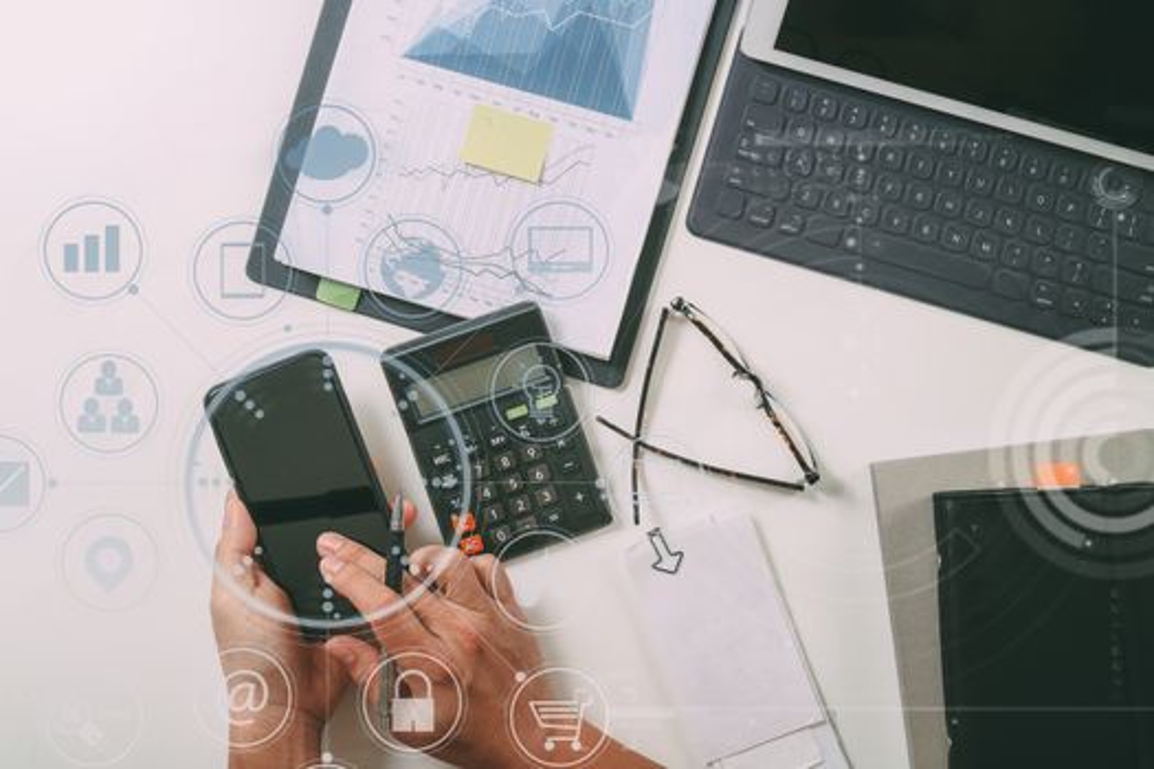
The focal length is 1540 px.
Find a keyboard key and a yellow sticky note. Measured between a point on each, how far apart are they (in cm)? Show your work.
Keyboard key: at (926, 260), depth ~ 92.3 cm
Yellow sticky note: at (508, 143), depth ~ 91.8 cm
Offset in the image plane ~ 26.0 cm
Depth offset = 92.3 - 91.8 = 0.5 cm
Distance = sqrt(offset in the image plane**2 + depth offset**2) = sqrt(26.0**2 + 0.5**2) = 26.0 cm
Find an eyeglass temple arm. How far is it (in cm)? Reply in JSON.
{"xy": [695, 462], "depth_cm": 91.7}
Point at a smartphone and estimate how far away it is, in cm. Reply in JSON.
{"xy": [300, 475], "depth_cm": 88.1}
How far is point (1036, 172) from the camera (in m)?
0.925
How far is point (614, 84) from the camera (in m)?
0.924
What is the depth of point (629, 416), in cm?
92.0
